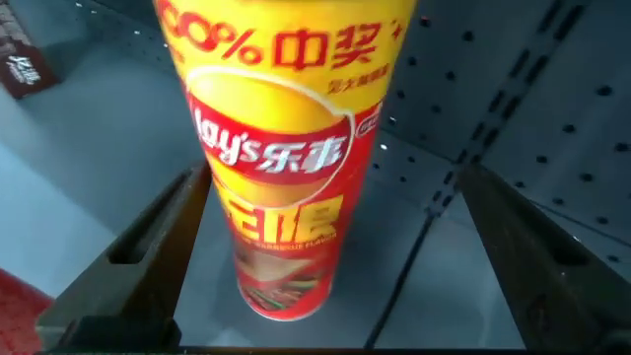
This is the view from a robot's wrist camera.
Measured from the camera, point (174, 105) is 368mm away.
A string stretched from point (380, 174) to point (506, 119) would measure 102mm.
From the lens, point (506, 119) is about 189mm away.
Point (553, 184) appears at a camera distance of 197mm.
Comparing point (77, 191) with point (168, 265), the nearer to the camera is point (168, 265).
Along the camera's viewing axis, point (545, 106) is 173mm out.
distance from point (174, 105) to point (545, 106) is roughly 349mm
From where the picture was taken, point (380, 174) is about 266mm away.
